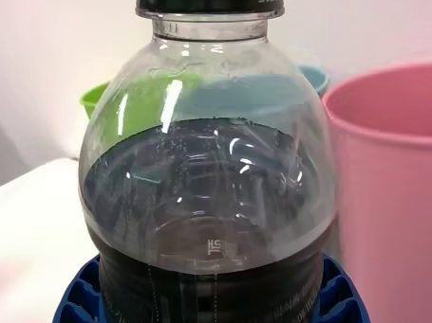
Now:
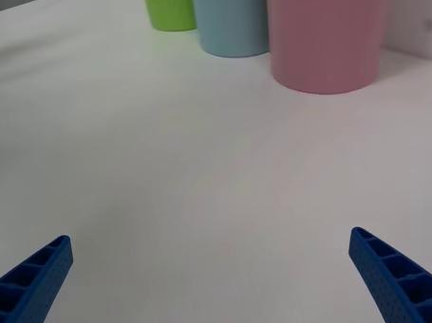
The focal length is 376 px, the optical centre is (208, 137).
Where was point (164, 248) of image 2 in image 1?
out of view
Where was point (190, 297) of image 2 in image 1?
out of view
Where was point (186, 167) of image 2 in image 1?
out of view
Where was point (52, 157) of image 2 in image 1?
out of view
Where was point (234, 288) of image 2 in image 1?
out of view
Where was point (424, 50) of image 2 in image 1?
out of view
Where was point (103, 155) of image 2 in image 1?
out of view
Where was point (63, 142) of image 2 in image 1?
out of view
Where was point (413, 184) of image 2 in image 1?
out of view
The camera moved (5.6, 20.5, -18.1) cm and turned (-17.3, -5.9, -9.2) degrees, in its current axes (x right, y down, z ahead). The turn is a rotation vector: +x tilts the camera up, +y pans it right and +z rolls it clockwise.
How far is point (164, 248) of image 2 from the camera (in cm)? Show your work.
In image 1: out of view, so can't triangulate
Depth by eye ≈ 32.4 cm
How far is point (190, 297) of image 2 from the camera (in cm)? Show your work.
In image 1: out of view, so can't triangulate
Depth by eye ≈ 28.5 cm
